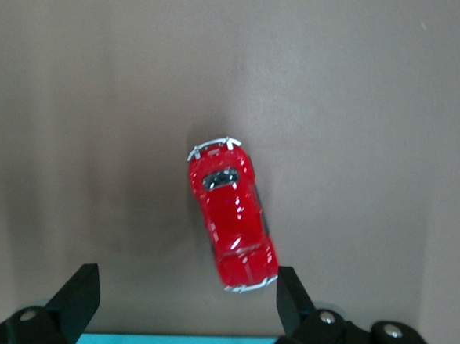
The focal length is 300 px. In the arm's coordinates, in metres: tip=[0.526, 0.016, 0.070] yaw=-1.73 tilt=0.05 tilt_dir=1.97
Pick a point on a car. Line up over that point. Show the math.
Car: at (231, 221)
Going straight down, the gripper lands at: (200, 226)
Error right in the picture: about 0.024 m
Error up in the picture: about 0.014 m
Picture right, in the arm's axes = (cos(yaw), sin(yaw)) = (cos(-1.73), sin(-1.73)) = (-0.159, -0.987)
Picture up, in the arm's axes = (-sin(yaw), cos(yaw)) = (0.987, -0.159)
Move = error right * picture right + error up * picture up = 0.024 * (-0.159, -0.987) + 0.014 * (0.987, -0.159) = (0.010, -0.026) m
New position = tip + move = (0.526, 0.016) + (0.010, -0.026) = (0.536, -0.010) m
Length of the move = sqrt(0.010^2 + (-0.026)^2) = 0.028 m
Already lined up (within 0.02 m)? 0.028 >= 0.02, so no
